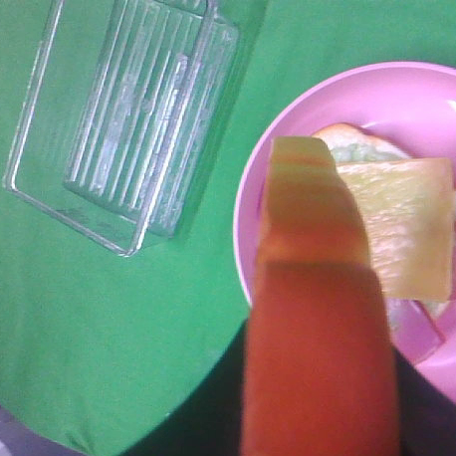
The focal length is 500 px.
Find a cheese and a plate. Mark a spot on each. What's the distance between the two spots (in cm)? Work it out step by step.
Cheese: pixel (402, 196), depth ≈ 29.4 cm
Plate: pixel (436, 110), depth ≈ 30.6 cm
Gap in the image plane ≈ 5.8 cm
Depth gap = 30.6 - 29.4 = 1.2 cm
Straight-line distance = √(gap in the image plane² + depth gap²) = √(5.8² + 1.2²) = 5.9 cm
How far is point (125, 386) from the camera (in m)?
0.409
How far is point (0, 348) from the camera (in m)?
0.463
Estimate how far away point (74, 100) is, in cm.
41.5
